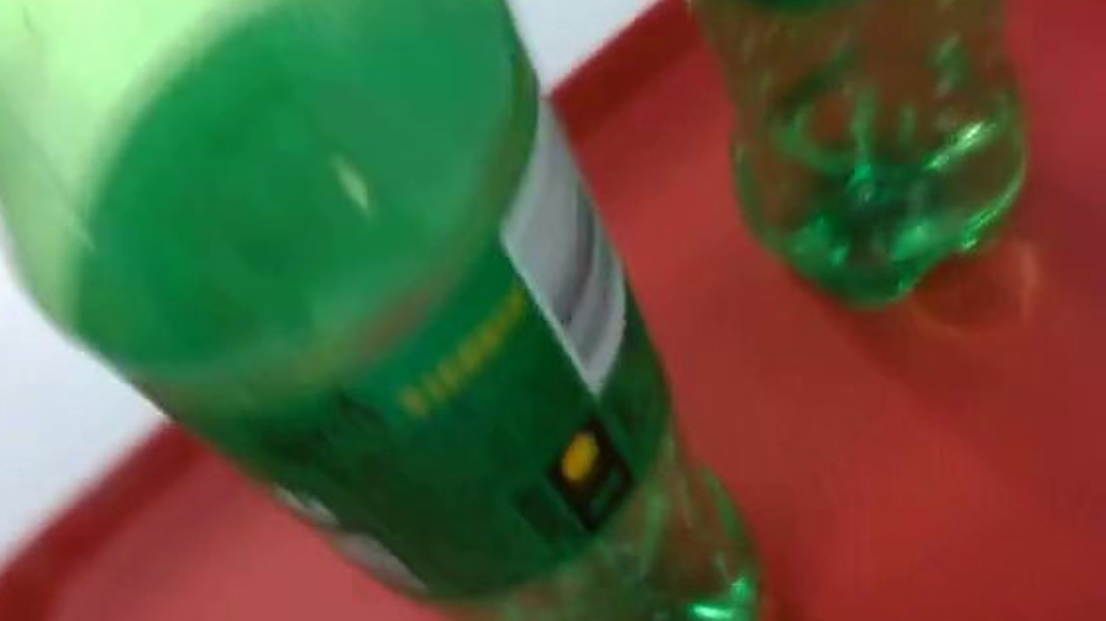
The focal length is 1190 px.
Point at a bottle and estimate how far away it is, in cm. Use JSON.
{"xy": [881, 144], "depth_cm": 23.9}
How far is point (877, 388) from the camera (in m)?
0.28
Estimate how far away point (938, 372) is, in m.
0.28
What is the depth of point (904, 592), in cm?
25.6
